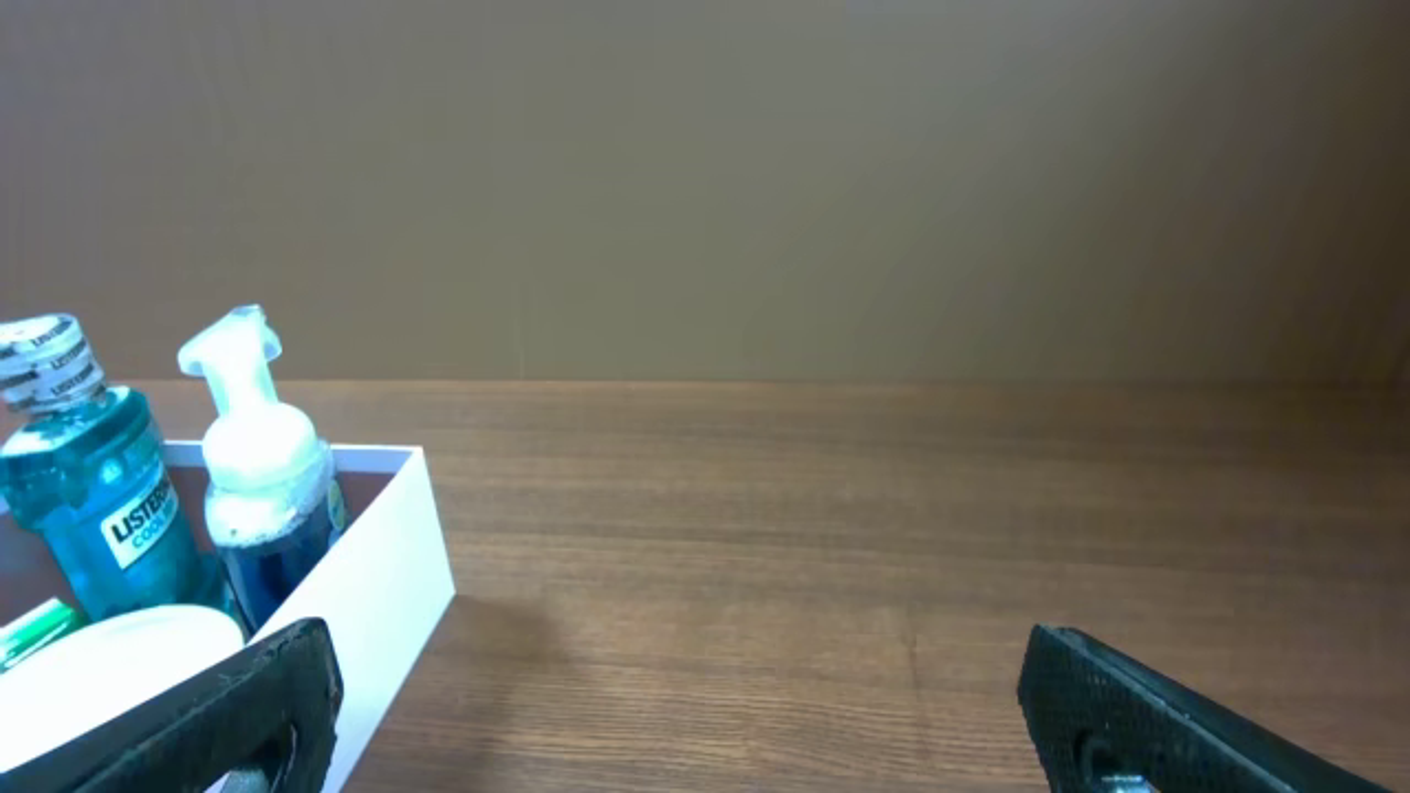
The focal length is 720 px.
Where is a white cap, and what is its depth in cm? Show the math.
Pixel: (261, 448)
Endpoints: (218, 321), (272, 484)
Span in the image = √((272 − 218)² + (484 − 321)²) = 172 px
Real span ≈ 7.1 cm
Distance = focal length × real span ÷ span in the image = 720 × 7.1 ÷ 172 = 29.7 cm
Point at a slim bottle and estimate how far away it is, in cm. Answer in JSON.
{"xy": [84, 485], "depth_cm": 28.8}
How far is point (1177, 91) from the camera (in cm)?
51.2
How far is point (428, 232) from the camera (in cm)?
60.0
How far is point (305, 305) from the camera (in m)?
0.639
